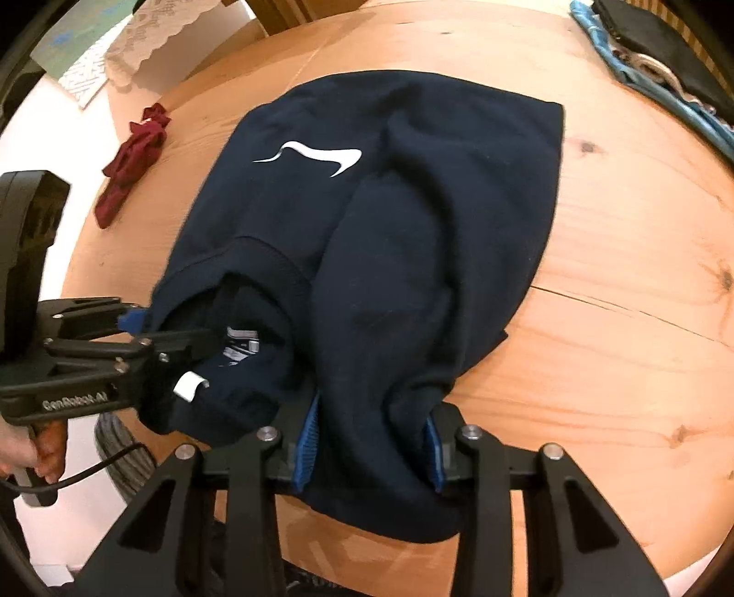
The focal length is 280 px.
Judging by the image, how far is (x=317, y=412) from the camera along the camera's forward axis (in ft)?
0.328

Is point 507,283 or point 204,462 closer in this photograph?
point 204,462

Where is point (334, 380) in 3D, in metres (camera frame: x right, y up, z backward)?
(-0.012, -0.027, -0.109)

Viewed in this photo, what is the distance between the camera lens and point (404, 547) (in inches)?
4.67

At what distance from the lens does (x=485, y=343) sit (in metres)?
0.129

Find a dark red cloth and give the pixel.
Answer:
[133, 161]

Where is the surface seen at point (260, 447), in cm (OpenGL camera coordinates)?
(-3.0, -3.9, -7.1)

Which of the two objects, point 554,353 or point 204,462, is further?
point 554,353

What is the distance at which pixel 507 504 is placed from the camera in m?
0.049

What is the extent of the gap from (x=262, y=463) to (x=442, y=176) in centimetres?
14.9

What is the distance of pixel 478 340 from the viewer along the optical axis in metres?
0.126

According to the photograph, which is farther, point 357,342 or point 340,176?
point 340,176

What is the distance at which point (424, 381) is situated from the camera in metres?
0.116

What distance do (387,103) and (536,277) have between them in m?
0.158

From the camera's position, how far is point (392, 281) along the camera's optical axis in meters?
0.130

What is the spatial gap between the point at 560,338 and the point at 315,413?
12.4cm

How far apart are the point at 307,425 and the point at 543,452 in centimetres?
7.6

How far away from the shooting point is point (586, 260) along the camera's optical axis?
12.3cm
